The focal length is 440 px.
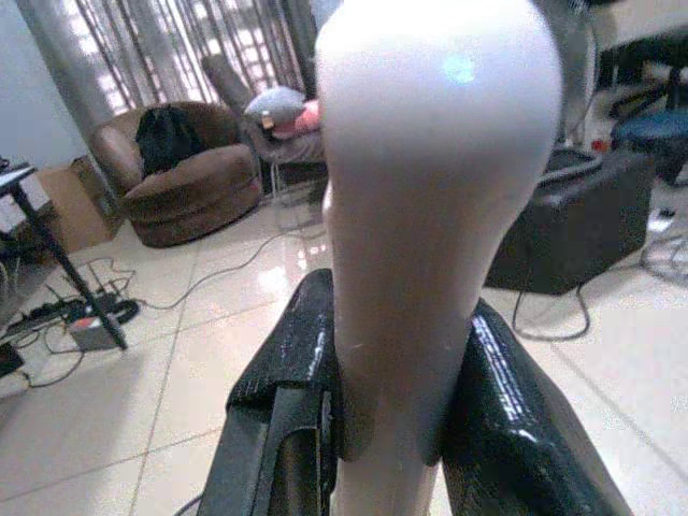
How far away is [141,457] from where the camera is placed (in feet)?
3.479

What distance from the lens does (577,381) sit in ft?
3.141

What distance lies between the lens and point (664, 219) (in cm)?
132.7

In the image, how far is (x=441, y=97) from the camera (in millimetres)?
56

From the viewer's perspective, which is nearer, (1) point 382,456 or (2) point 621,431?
(1) point 382,456

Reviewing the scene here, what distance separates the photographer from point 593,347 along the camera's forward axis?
3.339 feet

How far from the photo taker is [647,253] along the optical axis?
1.256 metres

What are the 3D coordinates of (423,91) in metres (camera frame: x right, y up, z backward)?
(0.010, 0.022, -0.056)

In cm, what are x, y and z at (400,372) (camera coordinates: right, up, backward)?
(0.7, -1.6, -6.1)

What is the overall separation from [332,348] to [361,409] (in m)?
0.011

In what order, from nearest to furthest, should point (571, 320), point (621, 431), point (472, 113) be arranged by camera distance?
point (472, 113) → point (621, 431) → point (571, 320)

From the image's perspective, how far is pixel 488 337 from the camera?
69mm

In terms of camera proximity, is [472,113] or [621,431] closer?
[472,113]

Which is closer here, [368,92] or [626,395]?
[368,92]

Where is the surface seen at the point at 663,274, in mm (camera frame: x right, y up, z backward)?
(843, -41, -1164)

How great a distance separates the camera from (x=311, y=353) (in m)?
0.062

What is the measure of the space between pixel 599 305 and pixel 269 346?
1.253m

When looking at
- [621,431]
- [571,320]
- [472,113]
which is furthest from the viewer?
[571,320]

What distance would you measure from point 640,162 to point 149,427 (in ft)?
4.800

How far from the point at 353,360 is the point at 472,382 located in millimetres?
19

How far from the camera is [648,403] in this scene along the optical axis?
879mm
